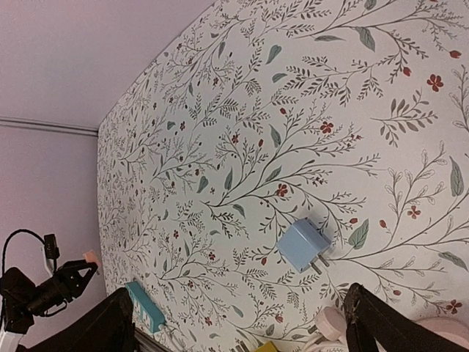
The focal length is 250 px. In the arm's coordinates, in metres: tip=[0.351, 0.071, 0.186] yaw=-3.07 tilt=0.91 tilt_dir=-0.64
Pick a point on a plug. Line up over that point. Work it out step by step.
Plug: at (302, 245)
Where the gripper would land: (363, 239)
Gap right in the image: about -0.057 m
Gap up in the image: about -0.003 m
Image right, in the arm's axes = (cos(yaw), sin(yaw)) = (cos(-3.07), sin(-3.07)) = (-0.997, -0.072)
Image up, in the arm's axes = (-sin(yaw), cos(yaw)) = (0.072, -0.997)
Move = gap right * image right + gap up * image up = -0.057 * (-0.997, -0.072) + (-0.003) * (0.072, -0.997) = (0.057, 0.007) m
Target = tip + move = (0.351, 0.071) + (0.057, 0.007) = (0.408, 0.078) m
Distance to move = sqrt(0.057^2 + 0.007^2) = 0.057 m
Lined up before the move (within 0.02 m)? 0.057 >= 0.02, so no
